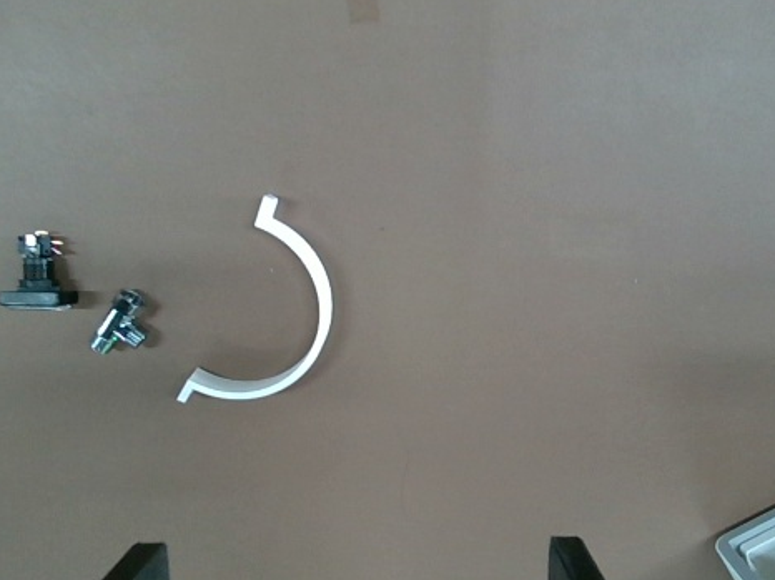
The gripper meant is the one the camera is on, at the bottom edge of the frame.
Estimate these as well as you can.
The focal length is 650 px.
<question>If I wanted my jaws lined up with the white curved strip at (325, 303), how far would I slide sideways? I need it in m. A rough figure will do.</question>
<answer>left 0.06m</answer>
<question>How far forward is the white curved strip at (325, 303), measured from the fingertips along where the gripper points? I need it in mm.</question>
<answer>about 383mm</answer>
